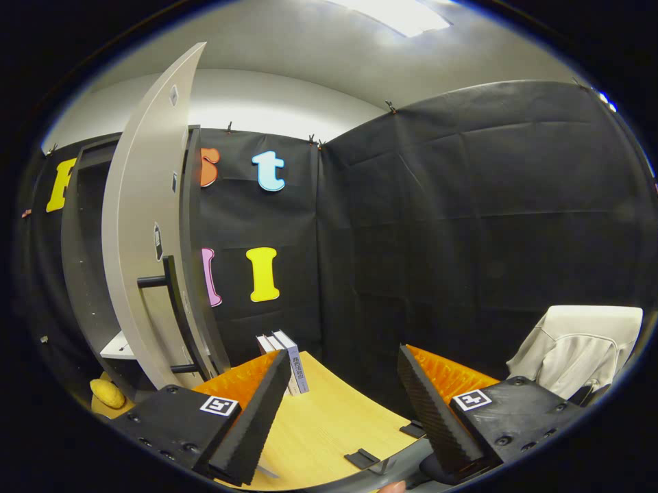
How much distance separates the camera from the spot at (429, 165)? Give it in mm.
It's roughly 698 millimetres from the lens.
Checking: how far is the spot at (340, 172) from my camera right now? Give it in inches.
42.6 inches or so.
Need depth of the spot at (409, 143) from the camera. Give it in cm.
Its depth is about 75.4 centimetres.
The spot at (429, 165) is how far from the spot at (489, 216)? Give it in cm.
30.6 centimetres
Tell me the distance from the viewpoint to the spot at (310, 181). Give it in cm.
Its depth is about 121.3 centimetres.
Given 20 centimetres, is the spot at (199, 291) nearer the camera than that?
no
